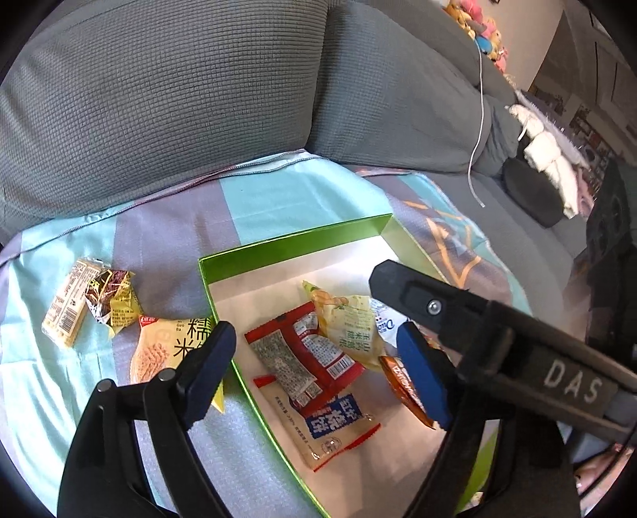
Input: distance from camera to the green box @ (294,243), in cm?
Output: 20.4
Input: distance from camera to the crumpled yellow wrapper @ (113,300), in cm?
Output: 15.1
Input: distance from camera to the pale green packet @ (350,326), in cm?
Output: 21.4
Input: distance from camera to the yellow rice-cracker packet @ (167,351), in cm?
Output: 15.0
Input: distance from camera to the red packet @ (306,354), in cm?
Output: 17.2
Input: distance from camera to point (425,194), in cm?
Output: 45.5
